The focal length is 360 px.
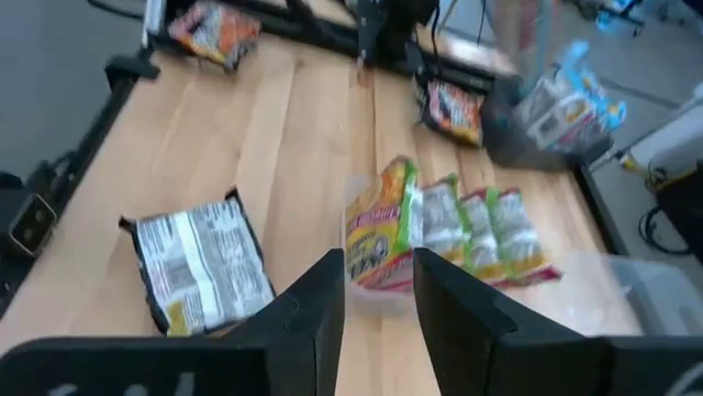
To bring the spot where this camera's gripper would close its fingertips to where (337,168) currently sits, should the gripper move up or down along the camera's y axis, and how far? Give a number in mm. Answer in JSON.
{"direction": "up", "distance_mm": 63}

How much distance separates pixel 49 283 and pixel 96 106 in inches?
9.39

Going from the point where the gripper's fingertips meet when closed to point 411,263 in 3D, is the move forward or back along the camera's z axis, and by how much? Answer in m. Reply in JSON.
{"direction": "forward", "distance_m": 0.195}

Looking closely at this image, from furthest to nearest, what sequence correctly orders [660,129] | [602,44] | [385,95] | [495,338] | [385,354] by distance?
[602,44] > [660,129] > [385,95] > [385,354] > [495,338]

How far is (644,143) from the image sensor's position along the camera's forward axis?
8.186ft

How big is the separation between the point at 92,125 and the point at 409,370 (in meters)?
0.446

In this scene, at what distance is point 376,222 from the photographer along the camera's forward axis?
0.322m

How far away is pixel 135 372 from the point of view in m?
0.034

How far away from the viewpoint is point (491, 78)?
28.13 inches

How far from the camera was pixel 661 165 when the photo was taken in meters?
2.422

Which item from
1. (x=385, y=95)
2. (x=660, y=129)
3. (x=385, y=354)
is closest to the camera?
(x=385, y=354)

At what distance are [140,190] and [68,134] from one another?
11.8cm

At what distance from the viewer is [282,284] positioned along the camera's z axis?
1.226 feet

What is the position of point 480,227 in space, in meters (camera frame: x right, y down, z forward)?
(0.130, 0.025, 0.357)

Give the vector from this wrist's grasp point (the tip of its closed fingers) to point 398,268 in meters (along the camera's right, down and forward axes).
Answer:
(0.031, 0.040, 0.201)

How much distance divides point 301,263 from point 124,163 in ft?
0.744

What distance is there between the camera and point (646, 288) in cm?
49.2

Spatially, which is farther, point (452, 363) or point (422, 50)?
point (422, 50)

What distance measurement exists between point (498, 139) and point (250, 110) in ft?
1.289

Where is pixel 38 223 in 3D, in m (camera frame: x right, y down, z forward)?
(-0.273, 0.019, 0.309)

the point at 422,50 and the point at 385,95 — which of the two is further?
the point at 422,50

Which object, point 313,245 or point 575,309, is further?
point 575,309

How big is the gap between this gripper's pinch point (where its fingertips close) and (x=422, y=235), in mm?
238

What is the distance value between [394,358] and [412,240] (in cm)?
14.2

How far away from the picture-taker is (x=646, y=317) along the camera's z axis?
0.487 m

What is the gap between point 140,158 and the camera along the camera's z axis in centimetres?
40.5

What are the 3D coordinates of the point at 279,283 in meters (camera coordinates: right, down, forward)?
(-0.074, 0.085, 0.373)
